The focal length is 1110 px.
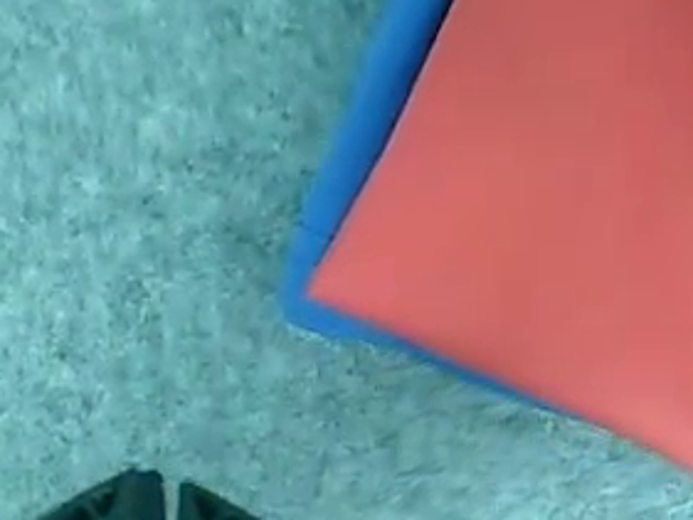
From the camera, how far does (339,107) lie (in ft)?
0.784

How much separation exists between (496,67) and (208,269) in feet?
0.250

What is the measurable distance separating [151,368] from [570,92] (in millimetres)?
106

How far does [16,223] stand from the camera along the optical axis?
23.4cm

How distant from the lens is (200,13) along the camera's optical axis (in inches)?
9.06

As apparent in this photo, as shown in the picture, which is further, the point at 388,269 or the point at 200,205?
the point at 200,205

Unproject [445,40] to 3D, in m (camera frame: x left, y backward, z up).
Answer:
(-0.018, -0.209, 0.040)

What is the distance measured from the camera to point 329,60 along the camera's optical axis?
0.776 feet

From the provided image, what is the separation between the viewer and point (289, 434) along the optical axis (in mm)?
254

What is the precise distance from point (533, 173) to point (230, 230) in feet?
0.221

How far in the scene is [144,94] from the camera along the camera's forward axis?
232 mm

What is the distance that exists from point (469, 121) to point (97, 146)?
79mm

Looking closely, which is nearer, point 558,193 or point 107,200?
point 558,193

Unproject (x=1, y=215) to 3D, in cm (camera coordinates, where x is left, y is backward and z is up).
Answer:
(7.4, -23.3, 1.0)

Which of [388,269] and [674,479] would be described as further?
[674,479]

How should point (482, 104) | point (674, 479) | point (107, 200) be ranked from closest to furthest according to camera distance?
1. point (482, 104)
2. point (107, 200)
3. point (674, 479)

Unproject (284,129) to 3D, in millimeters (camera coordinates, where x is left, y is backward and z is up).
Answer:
(13, -238, 28)

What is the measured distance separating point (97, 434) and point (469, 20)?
0.120 meters

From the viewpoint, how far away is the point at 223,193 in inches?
9.41

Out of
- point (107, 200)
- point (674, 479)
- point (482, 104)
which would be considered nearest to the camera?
point (482, 104)

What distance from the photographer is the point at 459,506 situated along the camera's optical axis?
264mm

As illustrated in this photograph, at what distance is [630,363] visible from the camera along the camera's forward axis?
220mm

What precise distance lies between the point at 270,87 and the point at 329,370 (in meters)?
0.065
